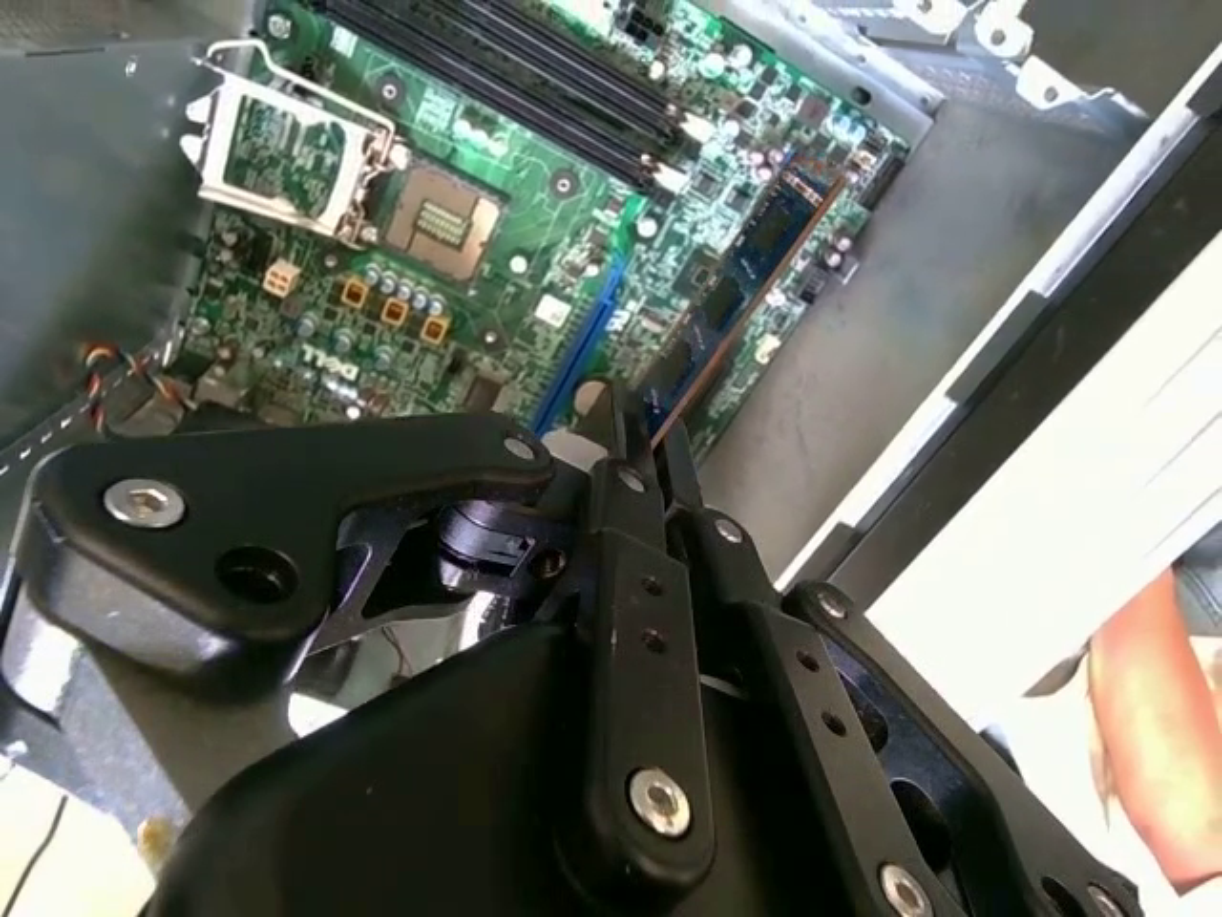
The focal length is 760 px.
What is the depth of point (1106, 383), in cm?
38.0
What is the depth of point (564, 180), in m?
0.309
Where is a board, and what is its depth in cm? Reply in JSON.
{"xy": [587, 272], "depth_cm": 32.9}
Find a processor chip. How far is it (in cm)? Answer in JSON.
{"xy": [443, 220], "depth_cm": 31.5}
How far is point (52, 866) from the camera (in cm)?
54.3
